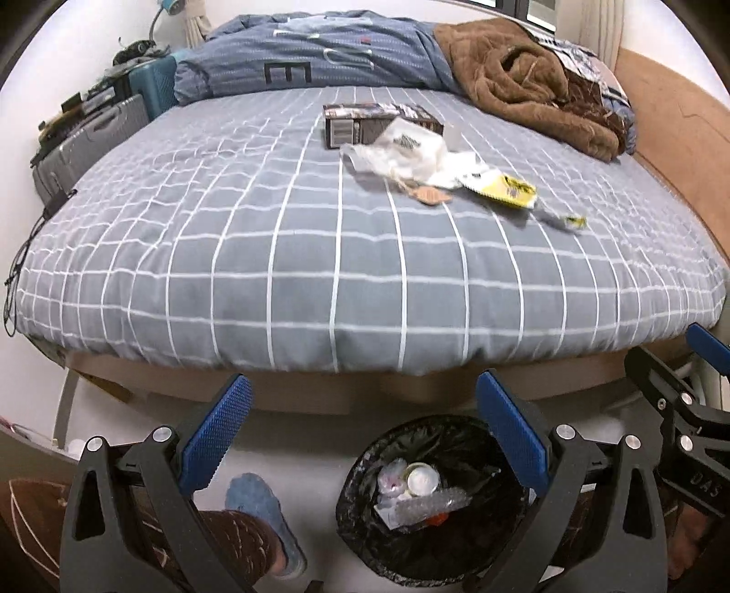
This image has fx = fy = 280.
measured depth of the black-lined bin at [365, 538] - 27.9 cm.
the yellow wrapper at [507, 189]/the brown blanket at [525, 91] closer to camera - The yellow wrapper.
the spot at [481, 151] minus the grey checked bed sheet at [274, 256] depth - 15.7 cm.
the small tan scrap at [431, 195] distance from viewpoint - 25.2 cm.
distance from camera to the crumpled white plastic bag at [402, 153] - 28.1 cm.
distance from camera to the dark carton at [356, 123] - 29.9 cm.
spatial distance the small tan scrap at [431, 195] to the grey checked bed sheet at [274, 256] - 15.8 cm.
